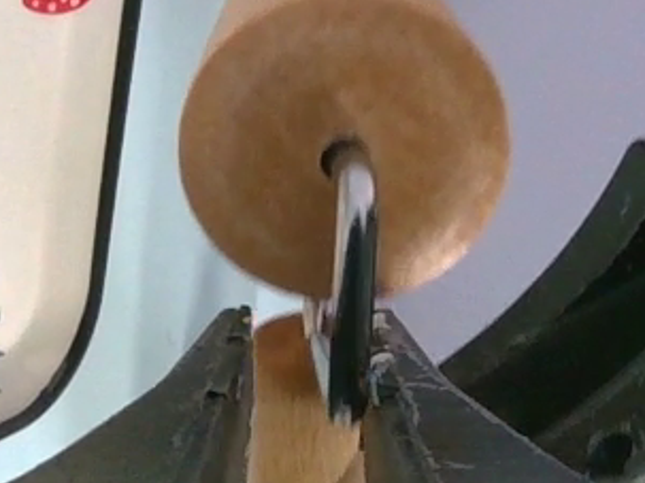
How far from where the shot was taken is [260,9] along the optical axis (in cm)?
11.6

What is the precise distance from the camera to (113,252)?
391mm

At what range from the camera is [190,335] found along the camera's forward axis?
48.7 cm

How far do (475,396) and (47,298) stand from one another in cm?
20.3

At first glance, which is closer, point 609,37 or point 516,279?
point 609,37

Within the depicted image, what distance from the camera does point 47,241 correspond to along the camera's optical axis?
1.110 ft

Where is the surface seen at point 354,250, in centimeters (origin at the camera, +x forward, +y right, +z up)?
(11.8, 0.4, -0.1)

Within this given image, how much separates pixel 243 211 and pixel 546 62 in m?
0.644

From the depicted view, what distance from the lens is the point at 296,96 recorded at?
4.68 inches

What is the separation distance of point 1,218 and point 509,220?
1.713ft

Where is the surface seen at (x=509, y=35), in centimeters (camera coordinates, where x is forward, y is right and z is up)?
(73.1, 15.0, 16.6)

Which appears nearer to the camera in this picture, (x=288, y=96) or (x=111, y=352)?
(x=288, y=96)

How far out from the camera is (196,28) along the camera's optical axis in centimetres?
41.2

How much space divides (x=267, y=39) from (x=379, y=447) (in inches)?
2.05

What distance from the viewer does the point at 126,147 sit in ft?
1.245

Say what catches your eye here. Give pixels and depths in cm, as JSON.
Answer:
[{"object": "roller", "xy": [345, 90], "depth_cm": 11.9}]

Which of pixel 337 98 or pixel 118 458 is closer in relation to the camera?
pixel 118 458

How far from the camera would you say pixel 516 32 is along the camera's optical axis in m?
0.730
